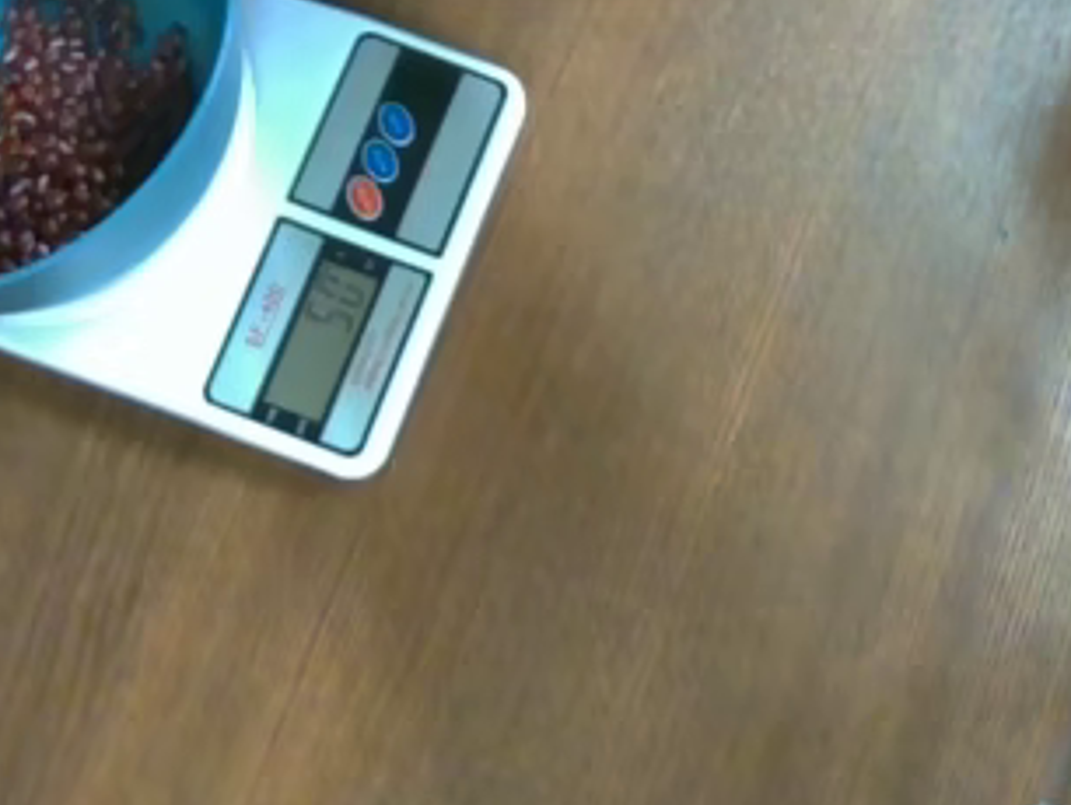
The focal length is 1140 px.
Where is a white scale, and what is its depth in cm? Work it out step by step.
Location: (264, 330)
Edge pixels: (156, 407), (313, 2)
Size in the image = √((313 - 156)² + (407 - 2)²) = 434 px
Physical size ≈ 15.3 cm
Distance = focal length × physical size / size in the image = 1140 × 15.3 / 434 = 40.2 cm
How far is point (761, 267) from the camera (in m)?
0.390
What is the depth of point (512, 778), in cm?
35.9
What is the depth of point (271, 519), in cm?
38.2
